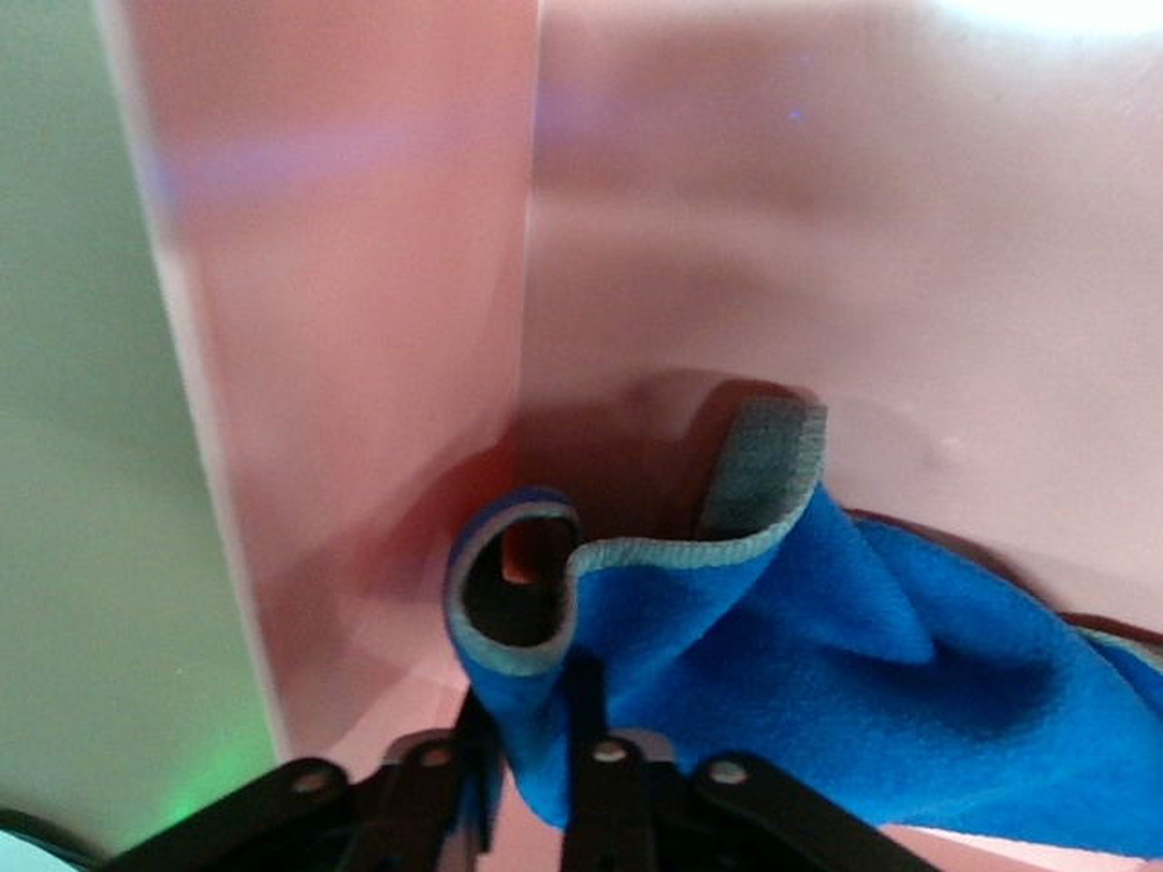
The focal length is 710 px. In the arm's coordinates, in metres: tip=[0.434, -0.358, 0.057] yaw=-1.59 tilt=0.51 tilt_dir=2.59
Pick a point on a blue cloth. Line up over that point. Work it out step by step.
Blue cloth: at (809, 636)
Going straight down, the gripper lands at: (603, 531)
Offset right in the image: about 0.060 m
Offset up in the image: about 0.008 m, ignoring height (the point only appears below the landing spot because of the viewpoint)
Image right, in the arm's axes = (cos(yaw), sin(yaw)) = (cos(-1.59), sin(-1.59)) = (-0.019, -1.000)
Image up, in the arm's axes = (-sin(yaw), cos(yaw)) = (1.000, -0.019)
Move = offset right * image right + offset up * image up = 0.060 * (-0.019, -1.000) + 0.008 * (1.000, -0.019) = (0.007, -0.060) m
Goal = tip + move = (0.434, -0.358) + (0.007, -0.060) = (0.441, -0.418) m
Distance to move = sqrt(0.007^2 + (-0.060)^2) = 0.060 m
Lined up before moving (within 0.02 m)? 0.060 >= 0.02, so no
